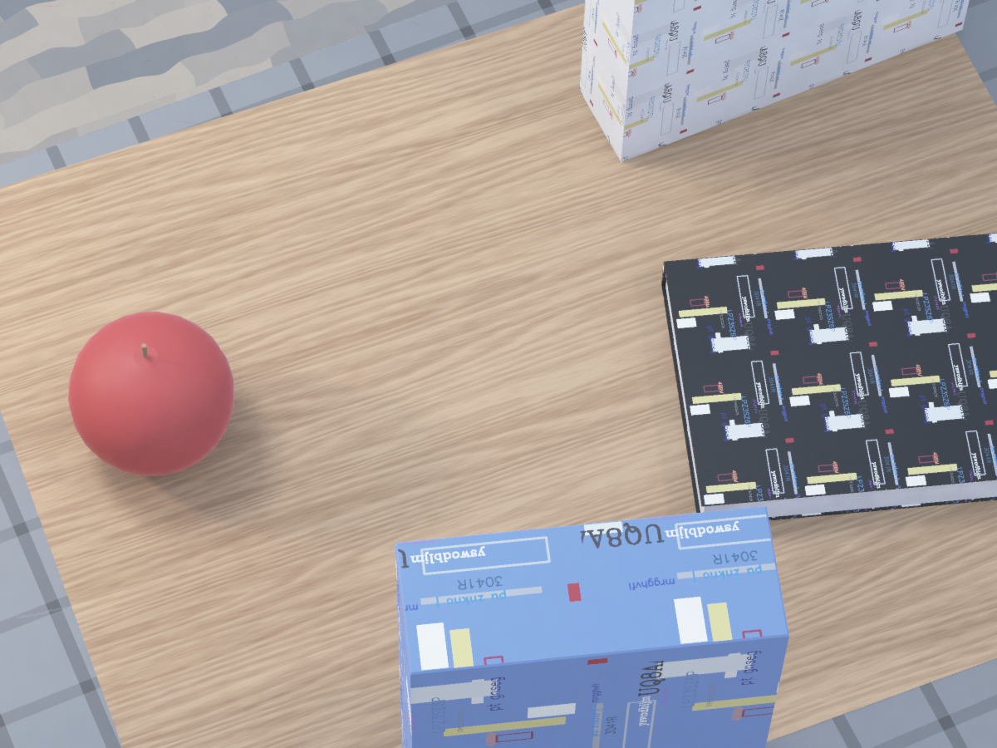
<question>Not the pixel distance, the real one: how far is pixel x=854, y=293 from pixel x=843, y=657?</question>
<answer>In the real scene, pixel x=854, y=293 and pixel x=843, y=657 are separated by 0.20 m, point to point.</answer>
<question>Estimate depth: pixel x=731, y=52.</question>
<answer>Pixel x=731, y=52 sits 1.71 m from the camera.</answer>
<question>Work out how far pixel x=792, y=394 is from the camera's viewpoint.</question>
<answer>From where the picture was taken, pixel x=792, y=394 is about 1.66 m away.</answer>
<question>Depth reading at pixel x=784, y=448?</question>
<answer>In camera coordinates, pixel x=784, y=448 has a depth of 1.65 m.</answer>
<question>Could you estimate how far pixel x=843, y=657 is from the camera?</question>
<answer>In this image, the depth of pixel x=843, y=657 is roughly 1.62 m.</answer>
